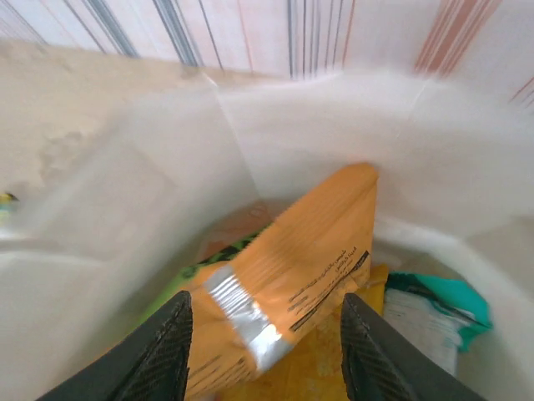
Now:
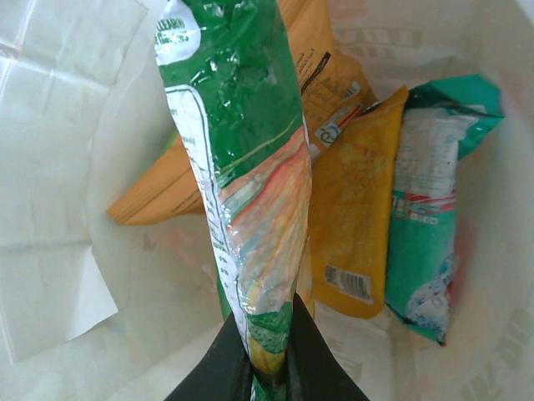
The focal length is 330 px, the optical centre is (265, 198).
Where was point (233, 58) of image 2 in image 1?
moved
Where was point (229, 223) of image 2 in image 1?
moved
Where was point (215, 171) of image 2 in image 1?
moved
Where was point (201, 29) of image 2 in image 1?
moved
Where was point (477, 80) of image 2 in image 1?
[465, 287]
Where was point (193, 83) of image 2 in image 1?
moved
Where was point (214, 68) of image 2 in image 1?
moved
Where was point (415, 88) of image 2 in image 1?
[399, 271]
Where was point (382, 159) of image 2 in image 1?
hidden
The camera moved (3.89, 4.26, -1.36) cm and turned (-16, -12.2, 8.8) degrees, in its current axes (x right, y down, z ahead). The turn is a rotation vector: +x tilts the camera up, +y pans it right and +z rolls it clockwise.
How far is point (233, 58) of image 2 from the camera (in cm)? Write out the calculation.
Match in image 1: it moved, so can't triangulate
Depth ≈ 5.1 cm
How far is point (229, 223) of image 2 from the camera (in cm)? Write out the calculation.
Match in image 1: it moved, so can't triangulate
Depth ≈ 6.0 cm
